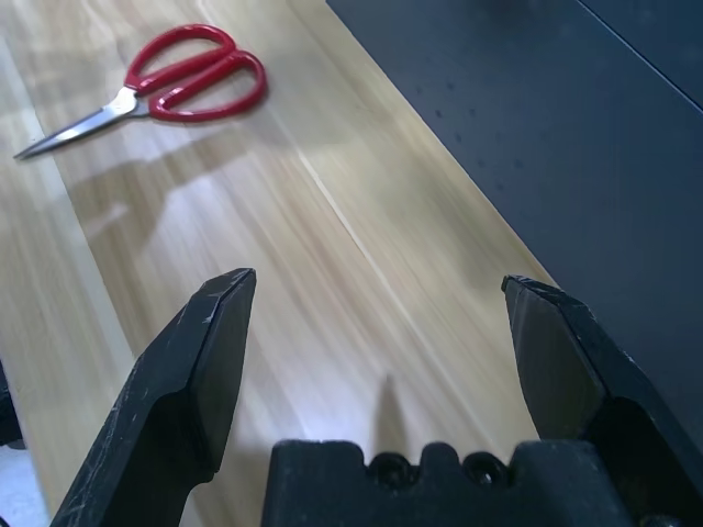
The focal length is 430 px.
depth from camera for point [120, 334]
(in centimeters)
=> approximately 22.3 cm
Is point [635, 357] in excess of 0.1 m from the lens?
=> yep
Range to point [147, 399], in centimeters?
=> approximately 7.6 cm
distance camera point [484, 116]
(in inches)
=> approximately 10.7 in
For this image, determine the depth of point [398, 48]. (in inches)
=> approximately 12.5 in
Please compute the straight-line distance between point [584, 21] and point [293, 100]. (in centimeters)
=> approximately 19.1 cm
